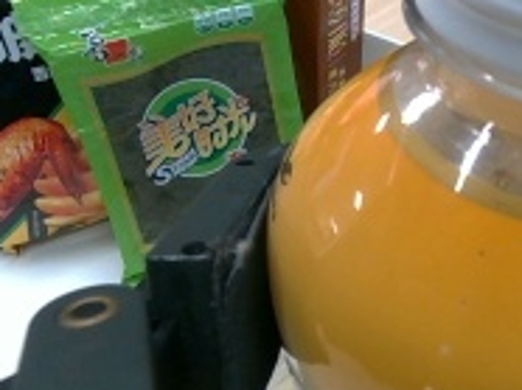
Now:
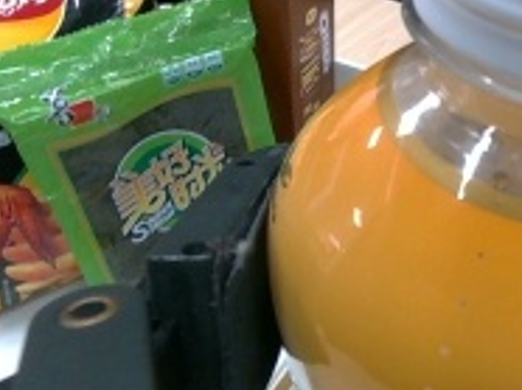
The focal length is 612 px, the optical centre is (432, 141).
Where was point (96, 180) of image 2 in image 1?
[126, 120]
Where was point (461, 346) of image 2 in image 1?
moved
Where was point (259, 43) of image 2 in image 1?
[289, 1]
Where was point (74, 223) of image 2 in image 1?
[102, 160]
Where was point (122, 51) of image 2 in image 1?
out of view
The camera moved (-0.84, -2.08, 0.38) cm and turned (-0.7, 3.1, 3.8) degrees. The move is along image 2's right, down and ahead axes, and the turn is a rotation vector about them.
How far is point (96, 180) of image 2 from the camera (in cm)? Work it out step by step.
In image 1: (126, 120)
Lens distortion: small
Corrected for the turn = (126, 120) rotated by (0.7, -3.1, -3.8) degrees = (82, 134)
Shift in y = 134 − 180 = -46 px
Pixels from centre = 134 − 141 = -7 px
Depth = (focal length × move down − pixels from centre × move ahead) ÷ shift = (612 × (-2.08) − (-7) × 0.38) ÷ (-46) = (-1272.96 − (-2.66)) ÷ (-46) = -1270.3 ÷ (-46) = 27.6 cm
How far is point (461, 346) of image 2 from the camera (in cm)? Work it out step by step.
In image 1: it moved, so can't triangulate
Estimated depth ≈ 6.4 cm
